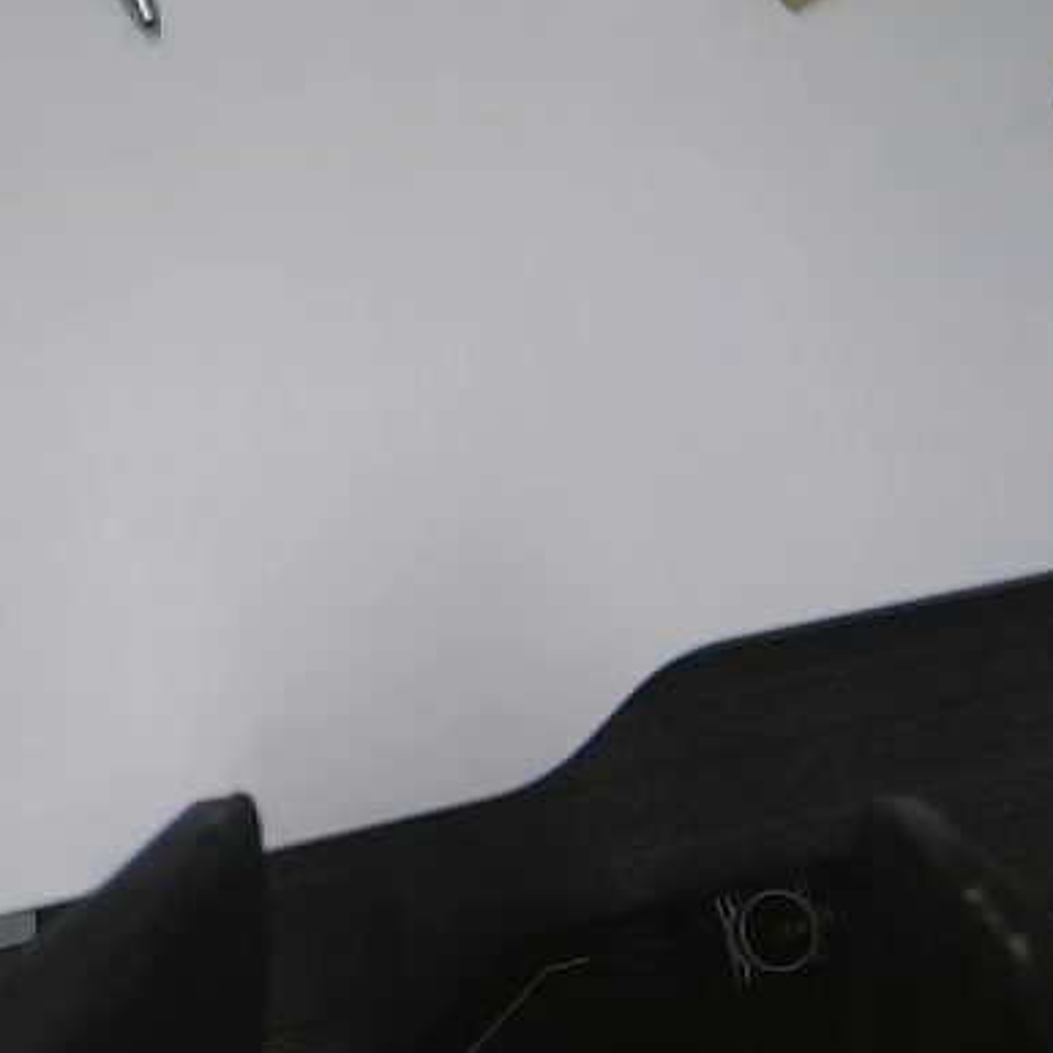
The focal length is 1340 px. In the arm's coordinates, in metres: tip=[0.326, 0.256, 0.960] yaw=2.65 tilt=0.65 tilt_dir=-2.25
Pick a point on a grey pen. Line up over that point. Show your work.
Grey pen: pixel (137, 9)
Where the gripper would land: (346, 907)
Error right in the image ≈ -0.078 m
Error up in the image ≈ 0.224 m
Image right, in the arm's axes = (cos(yaw), sin(yaw)) = (cos(2.65), sin(2.65)) = (-0.882, 0.472)
Image up, in the arm's axes = (-sin(yaw), cos(yaw)) = (-0.472, -0.882)
Move = error right × image right + error up × image up = -0.078 × (-0.882, 0.472) + 0.224 × (-0.472, -0.882) = (-0.037, -0.234) m
Target = tip + move = (0.326, 0.256) + (-0.037, -0.234) = (0.289, 0.022) m
Length of the move = √((-0.037)² + (-0.234)²) = 0.237 m
Lined up to begin with (within 0.02 m)? 0.237 ≥ 0.02, so no
